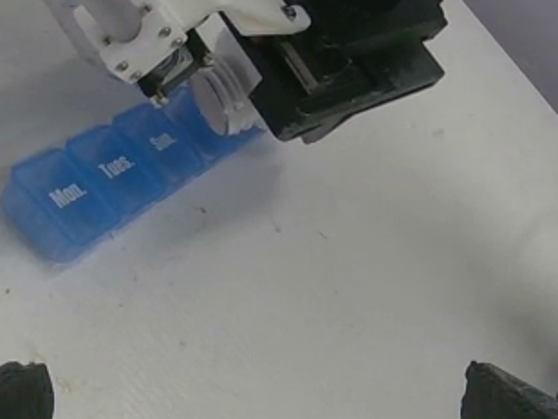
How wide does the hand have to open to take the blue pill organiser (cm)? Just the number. 3.6
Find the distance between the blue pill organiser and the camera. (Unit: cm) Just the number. 26.4
